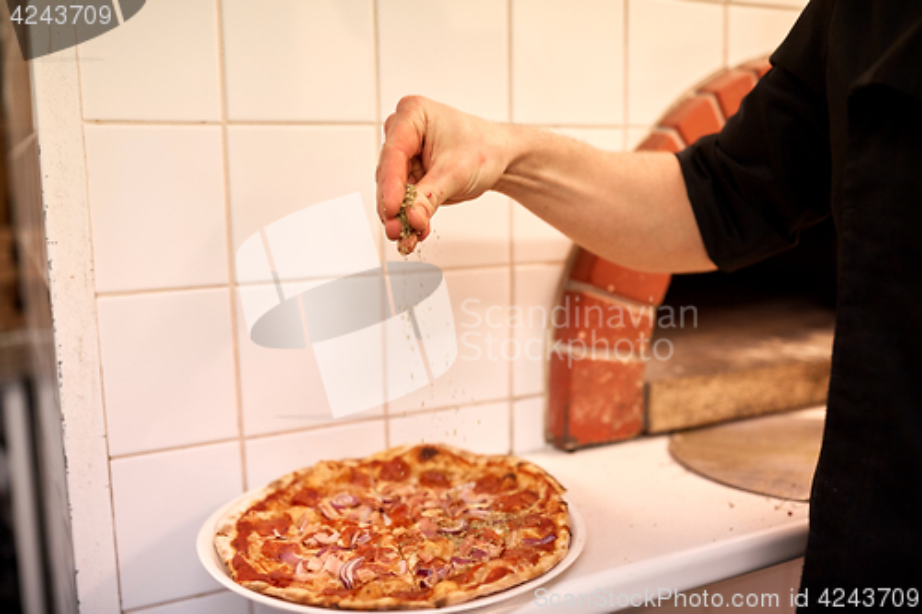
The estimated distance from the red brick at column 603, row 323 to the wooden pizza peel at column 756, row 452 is 8in.
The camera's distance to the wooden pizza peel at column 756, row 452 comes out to 43in.
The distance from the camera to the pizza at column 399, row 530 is 35in.
